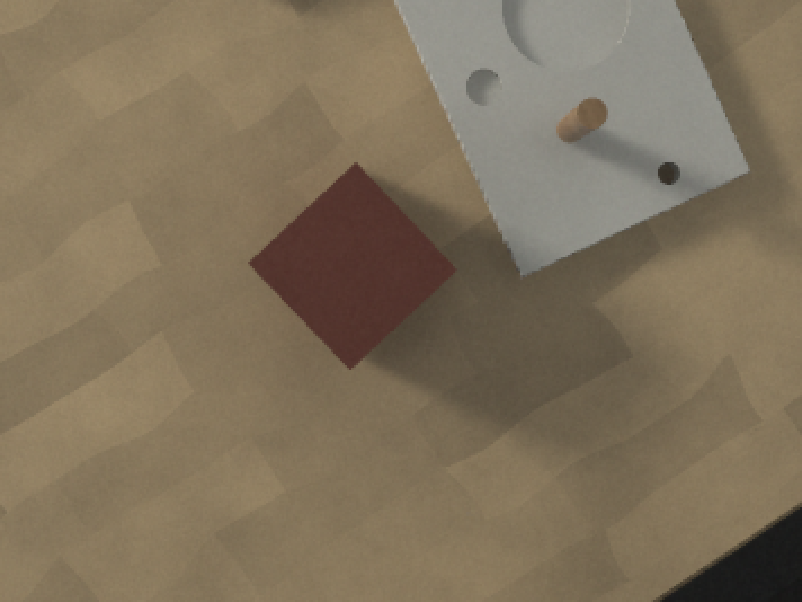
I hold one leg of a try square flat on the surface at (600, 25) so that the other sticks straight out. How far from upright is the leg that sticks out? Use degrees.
0°
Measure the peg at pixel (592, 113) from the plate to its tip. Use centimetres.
5 centimeters
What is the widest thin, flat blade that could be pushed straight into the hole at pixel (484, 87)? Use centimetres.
1 centimeter
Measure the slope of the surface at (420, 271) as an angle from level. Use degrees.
0°
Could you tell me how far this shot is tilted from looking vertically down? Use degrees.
3°
